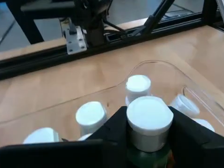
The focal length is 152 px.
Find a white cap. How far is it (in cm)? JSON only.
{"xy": [149, 114], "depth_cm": 8.9}
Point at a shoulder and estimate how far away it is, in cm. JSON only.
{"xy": [146, 158], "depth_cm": 8.8}
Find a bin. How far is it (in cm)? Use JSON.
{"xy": [170, 70], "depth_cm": 33.3}
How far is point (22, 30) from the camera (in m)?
0.72
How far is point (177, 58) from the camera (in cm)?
36.6
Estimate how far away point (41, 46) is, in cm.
47.6
